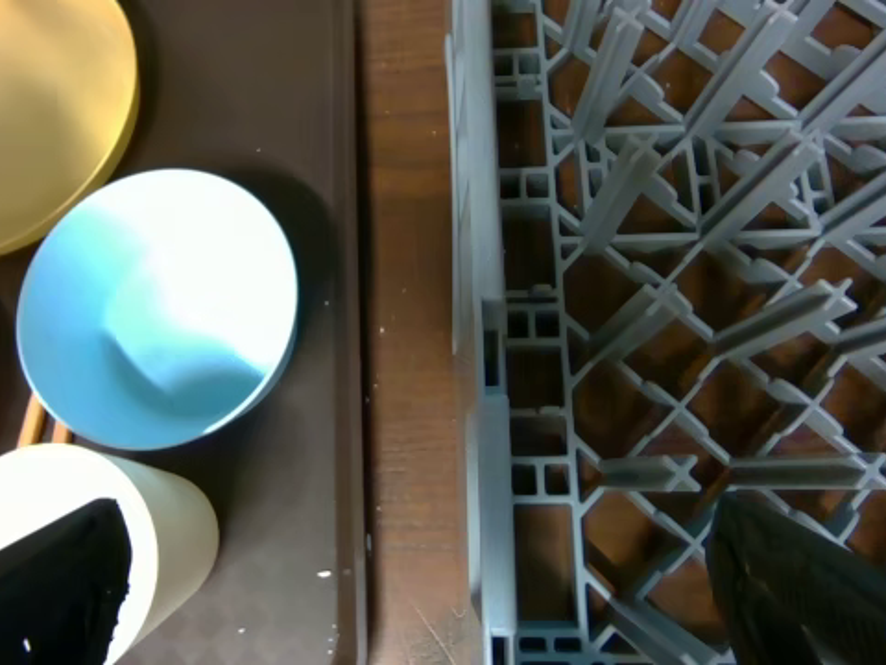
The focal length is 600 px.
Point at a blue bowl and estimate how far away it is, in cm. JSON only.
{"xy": [159, 287], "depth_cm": 28.7}
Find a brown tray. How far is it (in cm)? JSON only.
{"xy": [246, 98], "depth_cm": 31.9}
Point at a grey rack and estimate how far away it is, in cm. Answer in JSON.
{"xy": [820, 181], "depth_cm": 27.1}
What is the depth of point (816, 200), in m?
0.270
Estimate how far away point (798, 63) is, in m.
0.294
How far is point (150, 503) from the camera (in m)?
0.196
